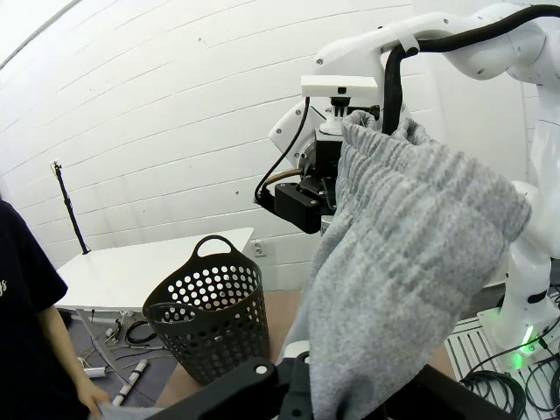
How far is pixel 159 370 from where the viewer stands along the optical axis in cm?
186.3

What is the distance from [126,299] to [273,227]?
0.98m

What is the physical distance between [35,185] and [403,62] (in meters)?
2.71

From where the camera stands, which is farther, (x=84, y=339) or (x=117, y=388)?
(x=84, y=339)

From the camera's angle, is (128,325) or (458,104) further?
(128,325)

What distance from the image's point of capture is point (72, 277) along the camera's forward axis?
1.27 m

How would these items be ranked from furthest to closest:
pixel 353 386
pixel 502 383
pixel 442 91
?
1. pixel 442 91
2. pixel 502 383
3. pixel 353 386

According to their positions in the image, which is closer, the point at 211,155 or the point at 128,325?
the point at 211,155

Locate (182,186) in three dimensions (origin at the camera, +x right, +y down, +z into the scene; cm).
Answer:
(-57.5, -16.6, 181.4)

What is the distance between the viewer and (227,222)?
1.84 metres

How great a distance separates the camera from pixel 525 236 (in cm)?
50.4

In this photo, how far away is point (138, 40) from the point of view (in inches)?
60.86

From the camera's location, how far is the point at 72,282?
121.8cm

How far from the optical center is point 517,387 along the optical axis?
476 mm

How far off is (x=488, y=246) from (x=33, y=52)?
271.9 cm

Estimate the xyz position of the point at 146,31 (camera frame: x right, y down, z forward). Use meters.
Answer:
(-0.778, -1.075, 1.522)

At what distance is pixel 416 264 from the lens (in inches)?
2.82

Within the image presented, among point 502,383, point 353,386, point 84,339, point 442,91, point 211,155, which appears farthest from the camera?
point 84,339

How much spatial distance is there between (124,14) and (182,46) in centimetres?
48.3

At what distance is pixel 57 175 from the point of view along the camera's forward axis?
59.21 inches

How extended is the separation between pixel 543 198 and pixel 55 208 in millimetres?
2749

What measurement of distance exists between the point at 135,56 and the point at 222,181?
0.94 m

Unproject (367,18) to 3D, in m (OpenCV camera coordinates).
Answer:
(0.461, -1.023, 1.391)
